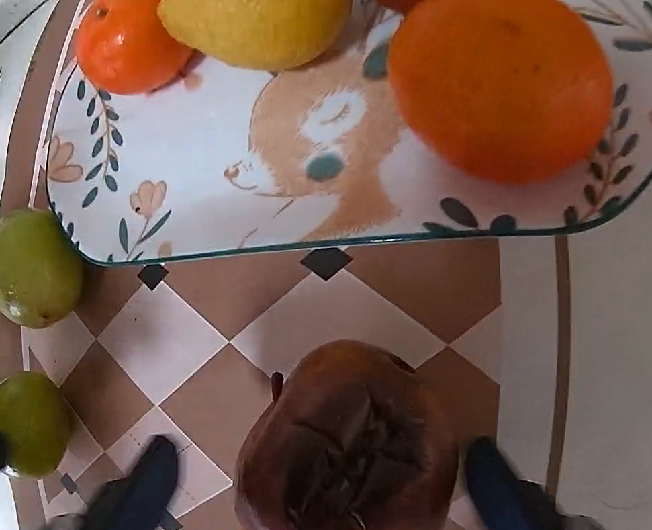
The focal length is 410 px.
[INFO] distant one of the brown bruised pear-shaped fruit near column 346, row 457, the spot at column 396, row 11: the spot at column 396, row 11
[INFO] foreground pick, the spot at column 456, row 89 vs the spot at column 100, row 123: the spot at column 456, row 89
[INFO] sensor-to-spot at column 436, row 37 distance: 9.0 cm
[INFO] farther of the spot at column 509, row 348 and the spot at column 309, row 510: the spot at column 509, row 348
